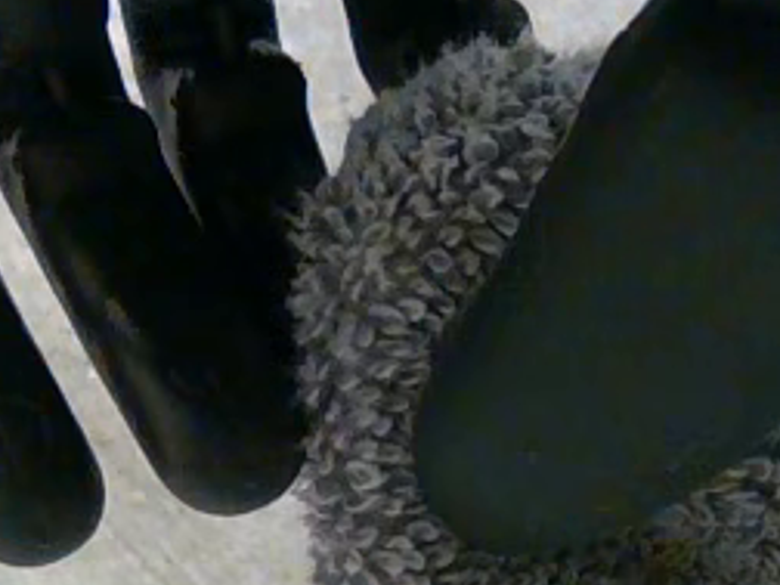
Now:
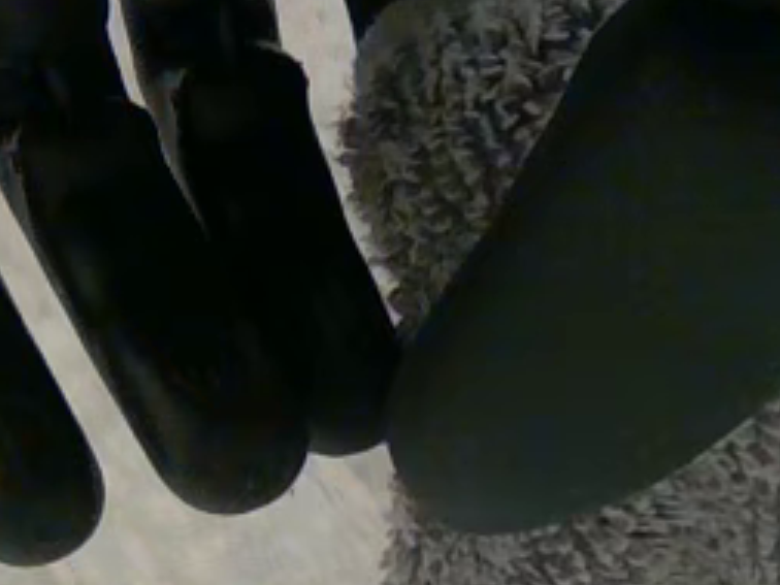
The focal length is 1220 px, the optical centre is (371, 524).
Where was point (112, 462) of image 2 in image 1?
out of view
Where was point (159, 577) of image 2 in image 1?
out of view
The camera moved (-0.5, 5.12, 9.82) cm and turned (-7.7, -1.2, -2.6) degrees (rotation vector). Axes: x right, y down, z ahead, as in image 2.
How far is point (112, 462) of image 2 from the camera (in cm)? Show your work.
In image 1: out of view, so can't triangulate
Depth by eye ~ 71.2 cm
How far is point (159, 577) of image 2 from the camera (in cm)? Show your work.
In image 1: out of view, so can't triangulate
Depth by eye ~ 72.1 cm
